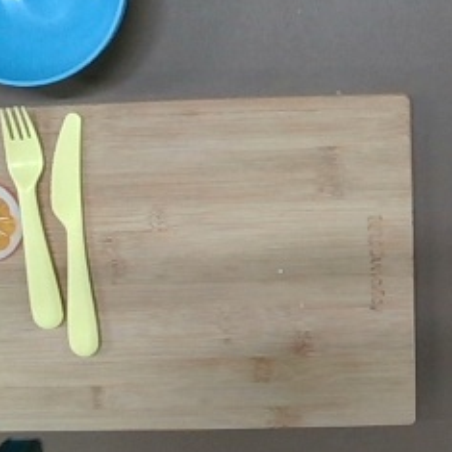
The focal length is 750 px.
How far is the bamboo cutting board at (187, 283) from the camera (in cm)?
54.7
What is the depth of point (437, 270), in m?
0.54
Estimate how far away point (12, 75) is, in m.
0.49
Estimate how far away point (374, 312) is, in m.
0.53
